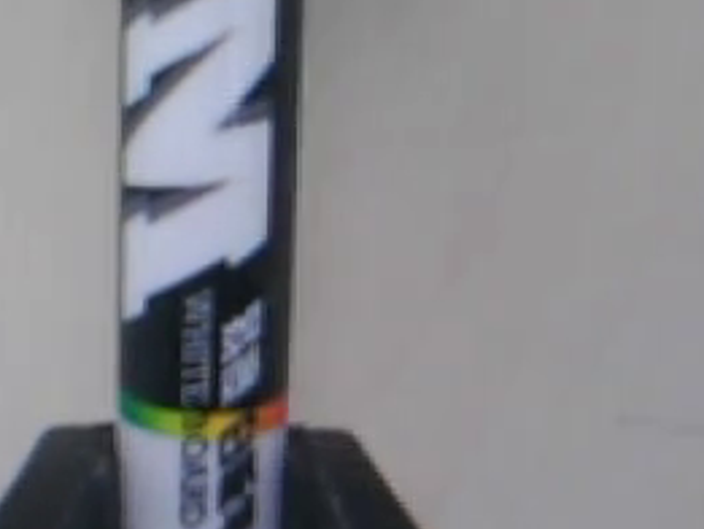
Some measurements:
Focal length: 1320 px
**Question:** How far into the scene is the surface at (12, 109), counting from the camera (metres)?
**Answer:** 0.147

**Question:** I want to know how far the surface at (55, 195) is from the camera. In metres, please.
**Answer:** 0.150

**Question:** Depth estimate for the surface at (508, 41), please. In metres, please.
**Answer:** 0.127

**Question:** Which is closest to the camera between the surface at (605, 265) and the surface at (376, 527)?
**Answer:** surface at (376, 527)

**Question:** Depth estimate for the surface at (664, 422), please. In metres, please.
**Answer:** 0.139

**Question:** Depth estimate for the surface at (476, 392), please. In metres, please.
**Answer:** 0.144

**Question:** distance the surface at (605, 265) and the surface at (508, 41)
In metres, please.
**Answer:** 0.024

